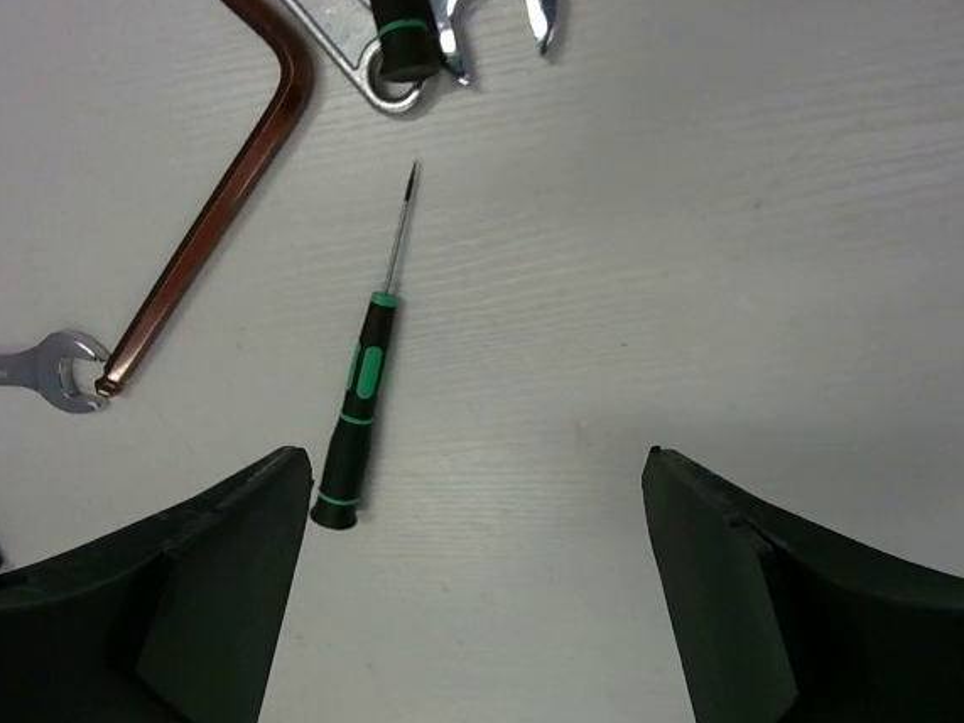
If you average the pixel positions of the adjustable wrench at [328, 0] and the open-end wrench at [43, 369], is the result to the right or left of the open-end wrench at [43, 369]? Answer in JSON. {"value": "right"}
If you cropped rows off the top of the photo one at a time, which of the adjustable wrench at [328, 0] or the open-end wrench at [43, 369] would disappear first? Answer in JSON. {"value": "the adjustable wrench"}
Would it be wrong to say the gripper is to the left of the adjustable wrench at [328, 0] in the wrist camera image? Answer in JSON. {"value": "yes"}
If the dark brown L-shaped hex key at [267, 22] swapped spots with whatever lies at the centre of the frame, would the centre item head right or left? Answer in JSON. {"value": "left"}
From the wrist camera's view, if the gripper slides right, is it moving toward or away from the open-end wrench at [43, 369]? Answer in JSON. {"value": "away from"}
